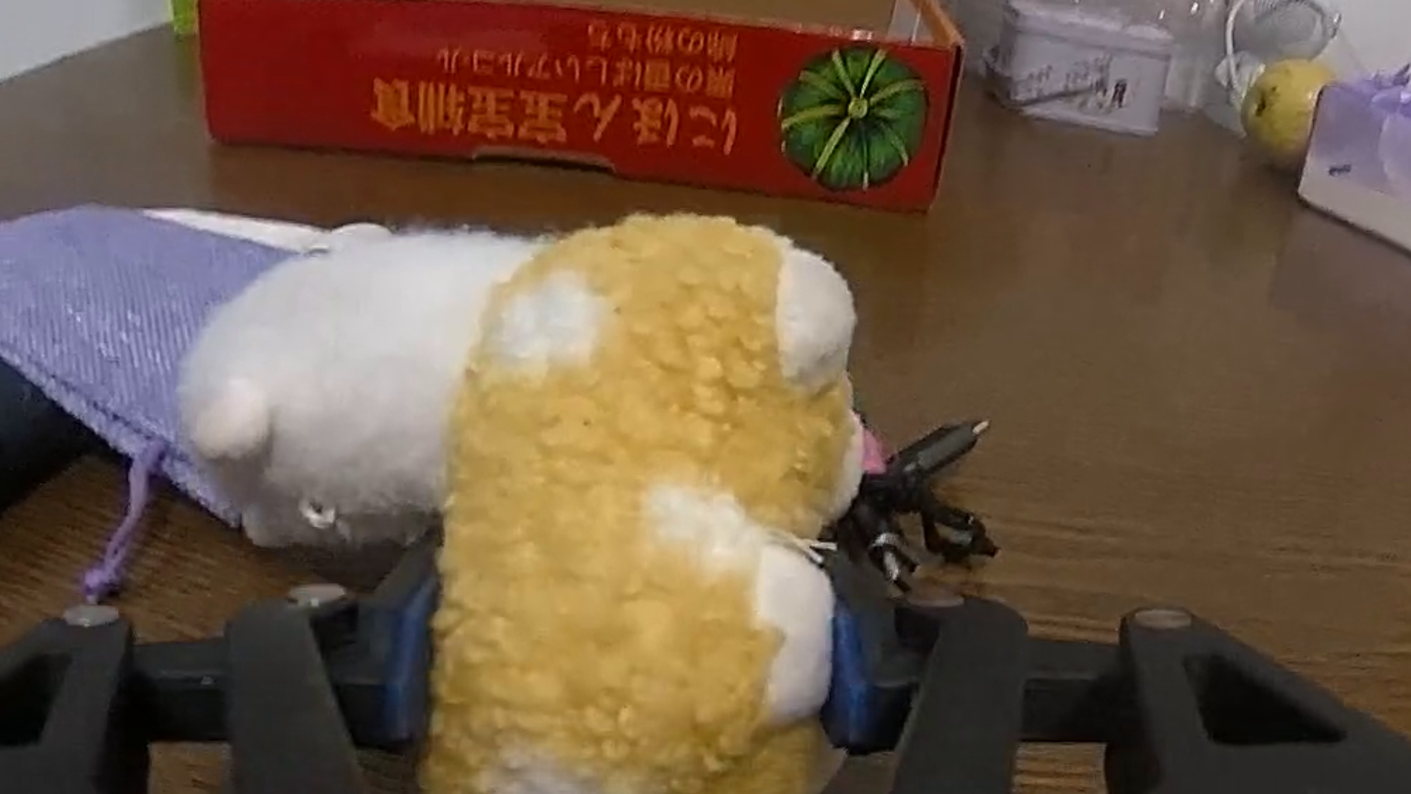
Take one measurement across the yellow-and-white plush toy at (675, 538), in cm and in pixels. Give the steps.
True size ≈ 4.3 cm
Edges: (445, 517), (816, 552)
Size in pixels = sqrt((816 - 445)^2 + (552 - 517)^2) = 373 px
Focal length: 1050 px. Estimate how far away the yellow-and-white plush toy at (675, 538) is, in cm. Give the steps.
Distance from the camera = focal length * true size / size in pixels = 1050 * 4.3 / 373 = 12.1 cm
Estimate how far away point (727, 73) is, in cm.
40.1
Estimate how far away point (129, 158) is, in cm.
43.7
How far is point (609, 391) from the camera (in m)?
0.126
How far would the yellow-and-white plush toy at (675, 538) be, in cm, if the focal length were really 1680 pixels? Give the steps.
Distance from the camera = focal length * true size / size in pixels = 1680 * 4.3 / 373 = 19.4 cm
